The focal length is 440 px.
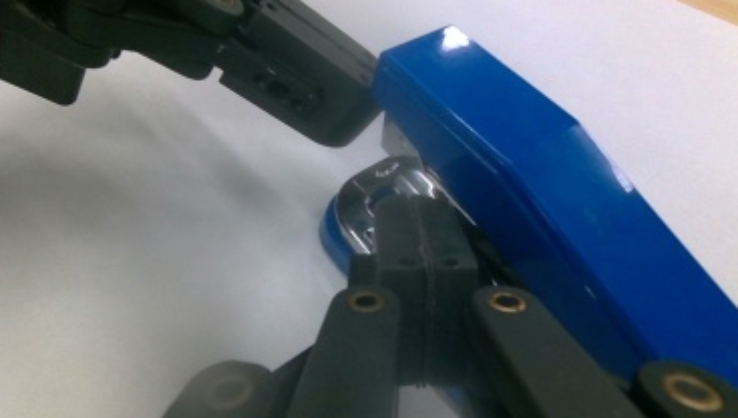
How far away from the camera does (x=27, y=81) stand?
0.103m

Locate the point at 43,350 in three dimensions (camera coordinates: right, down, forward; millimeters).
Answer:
(-84, 37, 113)

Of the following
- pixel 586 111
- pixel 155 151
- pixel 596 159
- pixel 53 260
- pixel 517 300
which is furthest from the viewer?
pixel 586 111

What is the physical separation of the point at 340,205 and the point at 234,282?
3.8 cm

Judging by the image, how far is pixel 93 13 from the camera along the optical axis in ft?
0.255

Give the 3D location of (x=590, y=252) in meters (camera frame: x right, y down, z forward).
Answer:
(0.040, 0.008, 0.079)

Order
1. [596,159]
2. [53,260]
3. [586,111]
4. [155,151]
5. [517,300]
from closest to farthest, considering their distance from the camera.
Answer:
[517,300]
[596,159]
[53,260]
[155,151]
[586,111]

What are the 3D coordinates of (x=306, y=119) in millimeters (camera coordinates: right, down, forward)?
(-16, -24, 115)

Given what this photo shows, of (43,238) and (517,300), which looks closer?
(517,300)

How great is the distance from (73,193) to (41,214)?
0.011 m

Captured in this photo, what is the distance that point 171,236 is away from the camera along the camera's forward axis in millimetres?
136

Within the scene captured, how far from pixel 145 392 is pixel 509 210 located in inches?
3.80

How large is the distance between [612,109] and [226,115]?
15.9 cm

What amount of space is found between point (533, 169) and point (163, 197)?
11.7cm

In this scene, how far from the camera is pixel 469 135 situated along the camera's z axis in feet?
0.283

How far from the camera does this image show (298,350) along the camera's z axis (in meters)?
0.115

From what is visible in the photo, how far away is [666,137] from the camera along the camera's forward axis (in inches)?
6.82

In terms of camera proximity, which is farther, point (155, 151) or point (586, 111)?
point (586, 111)

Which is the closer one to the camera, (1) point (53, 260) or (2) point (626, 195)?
(2) point (626, 195)

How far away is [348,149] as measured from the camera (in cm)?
16.1

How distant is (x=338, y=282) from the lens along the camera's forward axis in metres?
0.128

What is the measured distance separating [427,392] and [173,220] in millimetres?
93

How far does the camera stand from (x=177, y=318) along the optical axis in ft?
0.392
